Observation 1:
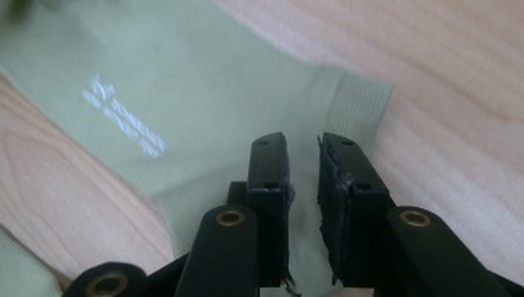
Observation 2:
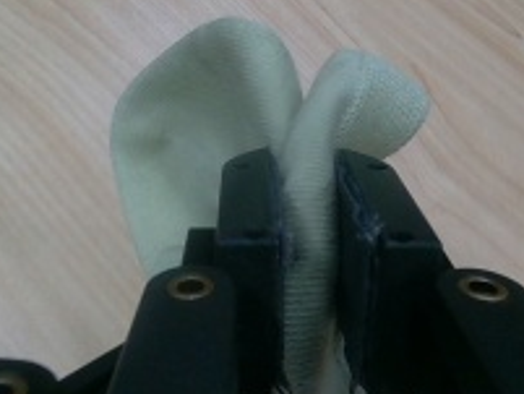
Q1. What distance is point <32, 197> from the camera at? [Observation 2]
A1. 22.2 cm.

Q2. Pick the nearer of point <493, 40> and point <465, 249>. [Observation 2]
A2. Point <465, 249>.

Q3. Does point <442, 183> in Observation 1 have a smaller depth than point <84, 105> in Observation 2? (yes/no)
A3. Yes.

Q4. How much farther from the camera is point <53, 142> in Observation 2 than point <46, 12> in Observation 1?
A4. 8.4 cm.

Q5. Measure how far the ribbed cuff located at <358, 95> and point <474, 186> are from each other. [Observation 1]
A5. 5.4 cm.

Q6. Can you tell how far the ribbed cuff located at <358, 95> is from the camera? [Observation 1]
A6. 11.9 cm.

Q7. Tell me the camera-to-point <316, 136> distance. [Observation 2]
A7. 10.3 cm.

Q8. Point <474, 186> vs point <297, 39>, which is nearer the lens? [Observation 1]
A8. Point <474, 186>.

